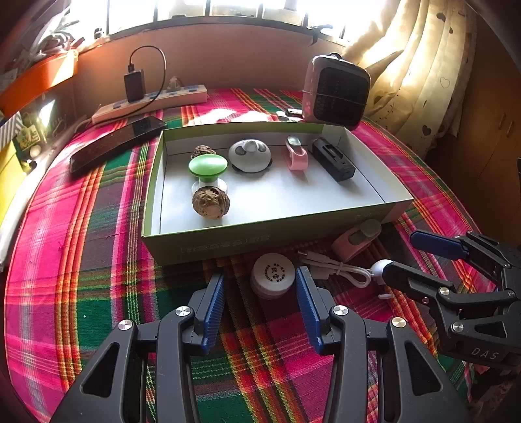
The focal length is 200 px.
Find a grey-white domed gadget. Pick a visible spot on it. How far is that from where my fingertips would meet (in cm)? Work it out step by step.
Where the fingertips would meet: at (260, 273), depth ≈ 13.1 cm
Grey-white domed gadget: at (250, 155), depth ≈ 19.8 cm
Forward = object depth - fingertip depth = 19.8 - 13.1 = 6.7 cm
Right of the fingertips ≈ -1.0 cm
Down from the fingertips ≈ -10.2 cm
Distance = sqrt(forward^2 + right^2 + down^2) = sqrt(6.7^2 + (-1.0)^2 + (-10.2)^2) = 12.2 cm
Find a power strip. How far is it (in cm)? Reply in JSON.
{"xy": [174, 99], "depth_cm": 31.8}
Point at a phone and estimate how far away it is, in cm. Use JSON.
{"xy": [117, 143], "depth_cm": 21.1}
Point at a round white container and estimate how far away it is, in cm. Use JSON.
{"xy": [273, 276], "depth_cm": 11.8}
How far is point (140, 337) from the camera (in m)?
0.06
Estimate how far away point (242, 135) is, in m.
0.22
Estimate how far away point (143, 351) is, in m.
0.06
